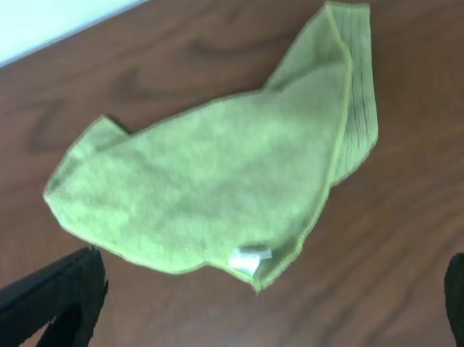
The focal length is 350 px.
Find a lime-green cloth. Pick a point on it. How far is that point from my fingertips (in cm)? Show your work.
Where the fingertips would meet: at (271, 279), depth ≈ 9.5 cm
Lime-green cloth: at (199, 189), depth ≈ 26.9 cm
Ahead = object depth − fingertip depth = 26.9 − 9.5 = 17.4 cm
Right of the fingertips ≈ -5.5 cm
Down from the fingertips ≈ -0.5 cm
Total distance = √(ahead² + right² + down²) = √(17.4² + (-5.5)² + (-0.5)²) = 18.3 cm
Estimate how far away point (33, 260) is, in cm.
28.3
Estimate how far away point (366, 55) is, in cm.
28.8
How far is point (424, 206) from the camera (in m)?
0.26
